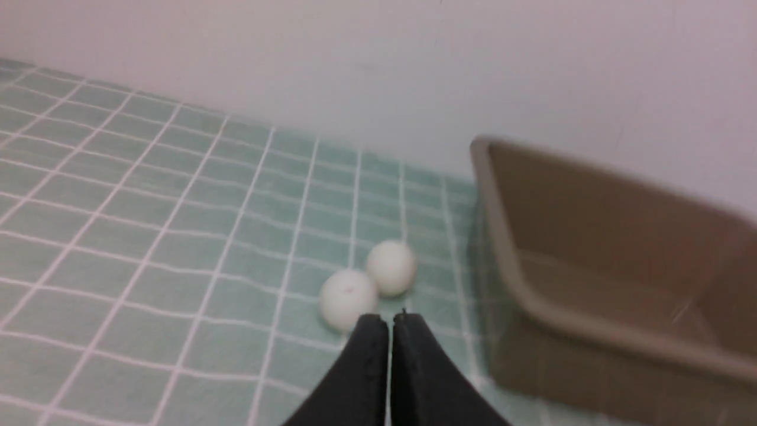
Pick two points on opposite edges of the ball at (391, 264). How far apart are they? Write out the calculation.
Real span ≈ 4.0 cm
Edge pixels: (378, 244), (407, 289)
Span in the image = √((407 - 378)² + (289 - 244)²) = 54 px
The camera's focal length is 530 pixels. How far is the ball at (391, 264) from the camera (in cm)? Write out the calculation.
Depth = focal length · real span / span in the image = 530 · 4.0 / 54 = 39.3 cm
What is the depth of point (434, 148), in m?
0.591
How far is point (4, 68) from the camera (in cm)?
52.1
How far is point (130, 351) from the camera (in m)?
0.299
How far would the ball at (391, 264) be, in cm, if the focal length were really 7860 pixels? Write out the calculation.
Depth = focal length · real span / span in the image = 7860 · 4.0 / 54 = 582.2 cm
